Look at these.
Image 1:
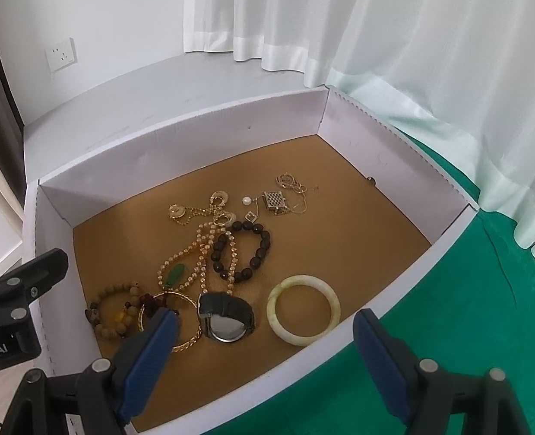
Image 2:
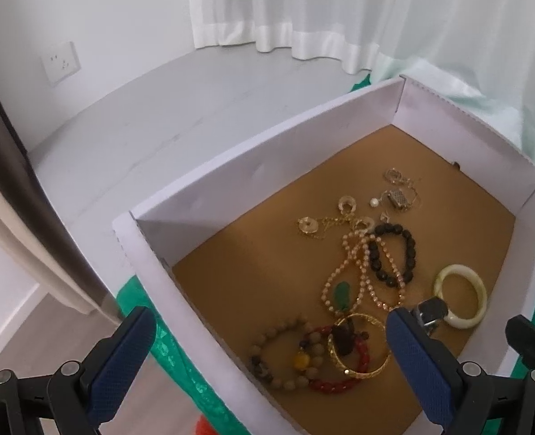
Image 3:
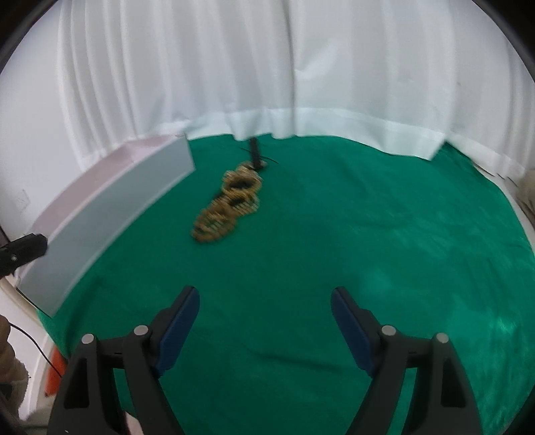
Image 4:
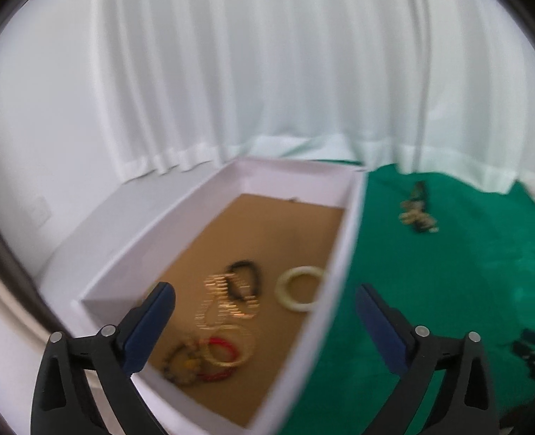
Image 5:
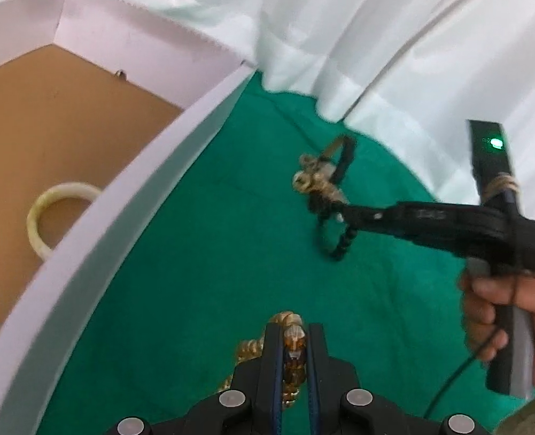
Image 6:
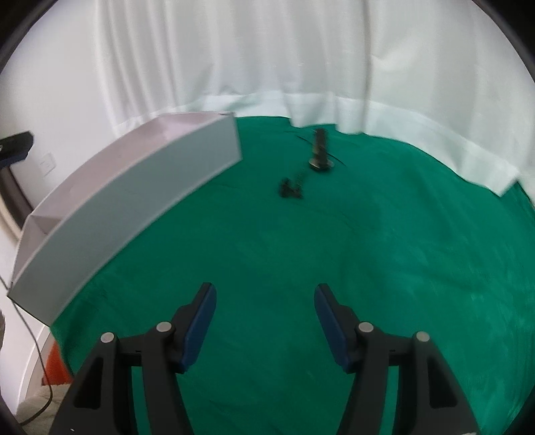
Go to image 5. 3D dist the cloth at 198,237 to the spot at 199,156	10.8 centimetres
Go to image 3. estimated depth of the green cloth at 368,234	24.6 centimetres
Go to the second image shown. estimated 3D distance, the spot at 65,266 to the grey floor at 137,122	39.5 centimetres
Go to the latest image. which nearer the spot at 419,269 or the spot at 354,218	the spot at 419,269
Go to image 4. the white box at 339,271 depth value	23.7 centimetres
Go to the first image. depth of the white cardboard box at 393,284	19.1 centimetres
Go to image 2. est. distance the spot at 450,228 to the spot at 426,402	33.1 centimetres
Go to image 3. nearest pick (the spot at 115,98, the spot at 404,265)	the spot at 404,265
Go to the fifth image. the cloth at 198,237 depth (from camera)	29.7 centimetres
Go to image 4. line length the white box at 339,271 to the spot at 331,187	25.3 centimetres
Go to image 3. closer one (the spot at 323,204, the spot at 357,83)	the spot at 323,204
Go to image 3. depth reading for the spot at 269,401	12.7 centimetres
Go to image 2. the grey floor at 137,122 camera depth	55.7 centimetres
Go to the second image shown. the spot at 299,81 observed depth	61.2 centimetres
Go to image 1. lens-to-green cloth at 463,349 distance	23.8 centimetres
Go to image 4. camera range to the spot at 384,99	47.0 centimetres
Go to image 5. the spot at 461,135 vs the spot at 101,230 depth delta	43.7 centimetres
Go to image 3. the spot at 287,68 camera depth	40.6 centimetres
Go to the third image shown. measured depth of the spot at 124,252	27.8 centimetres
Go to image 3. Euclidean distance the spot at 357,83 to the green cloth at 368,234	40.8 centimetres
